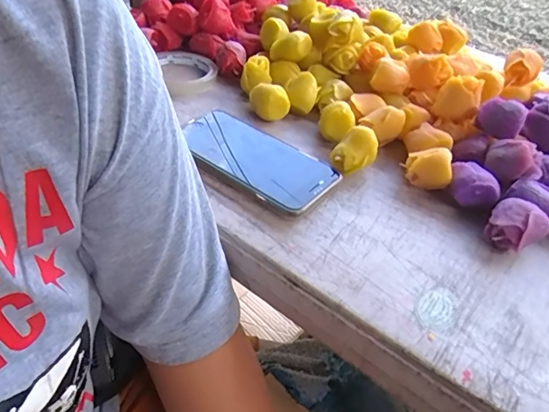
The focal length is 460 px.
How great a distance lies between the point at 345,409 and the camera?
0.429 m

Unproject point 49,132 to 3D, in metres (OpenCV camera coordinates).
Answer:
(-0.102, -0.033, 0.203)

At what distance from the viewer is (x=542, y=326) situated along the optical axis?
33.1 cm

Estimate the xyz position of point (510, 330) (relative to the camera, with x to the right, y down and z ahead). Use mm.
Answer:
(160, 85, 325)

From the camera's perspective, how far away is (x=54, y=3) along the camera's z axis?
19.1cm

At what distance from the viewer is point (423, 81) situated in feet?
1.676

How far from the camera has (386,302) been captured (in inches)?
13.00

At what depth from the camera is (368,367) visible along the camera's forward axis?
12.88 inches

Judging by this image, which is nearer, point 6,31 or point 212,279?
point 6,31

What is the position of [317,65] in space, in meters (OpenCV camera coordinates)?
(0.049, -0.162, 0.537)

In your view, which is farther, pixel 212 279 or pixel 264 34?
pixel 264 34

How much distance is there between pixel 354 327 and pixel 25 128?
23.8cm

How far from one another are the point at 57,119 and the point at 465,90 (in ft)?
1.234

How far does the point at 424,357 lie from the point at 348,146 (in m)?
0.192

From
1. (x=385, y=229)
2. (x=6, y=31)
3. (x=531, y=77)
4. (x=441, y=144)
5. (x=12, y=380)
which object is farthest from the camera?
(x=531, y=77)

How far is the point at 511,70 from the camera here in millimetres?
533

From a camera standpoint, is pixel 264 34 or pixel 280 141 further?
pixel 264 34

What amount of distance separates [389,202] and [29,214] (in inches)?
11.53

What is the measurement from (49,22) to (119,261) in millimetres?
141

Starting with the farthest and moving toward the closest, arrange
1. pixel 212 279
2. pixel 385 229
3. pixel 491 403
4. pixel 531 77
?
pixel 531 77 > pixel 385 229 > pixel 212 279 > pixel 491 403

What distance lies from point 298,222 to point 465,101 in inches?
8.37

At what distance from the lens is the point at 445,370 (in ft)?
0.975

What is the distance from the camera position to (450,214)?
1.340ft
